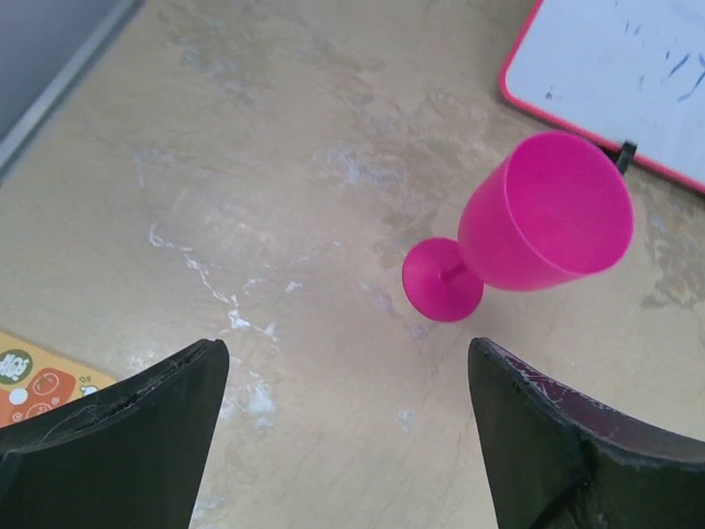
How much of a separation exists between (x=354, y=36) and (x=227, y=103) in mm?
145

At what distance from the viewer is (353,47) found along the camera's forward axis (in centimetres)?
45.1

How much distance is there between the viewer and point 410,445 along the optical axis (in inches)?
14.01

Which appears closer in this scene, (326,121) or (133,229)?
(133,229)

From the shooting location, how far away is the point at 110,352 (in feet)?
1.077

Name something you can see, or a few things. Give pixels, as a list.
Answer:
- pink glass (548, 215)

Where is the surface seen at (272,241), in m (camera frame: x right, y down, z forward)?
(-0.063, -0.018, 0.377)

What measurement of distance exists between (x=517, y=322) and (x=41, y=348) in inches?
14.20

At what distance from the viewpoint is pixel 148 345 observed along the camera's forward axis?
0.335 meters

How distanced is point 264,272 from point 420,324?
0.131m

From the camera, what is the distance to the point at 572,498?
2.88 inches

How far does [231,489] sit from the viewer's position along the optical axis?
1.052ft

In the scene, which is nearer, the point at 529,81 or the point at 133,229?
the point at 133,229

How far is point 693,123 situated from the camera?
1.445 feet

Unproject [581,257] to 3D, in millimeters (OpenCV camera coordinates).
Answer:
(132, -4, 267)

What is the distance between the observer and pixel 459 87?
46.8cm

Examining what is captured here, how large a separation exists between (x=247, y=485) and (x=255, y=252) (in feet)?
0.548

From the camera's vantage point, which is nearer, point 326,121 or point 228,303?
point 228,303
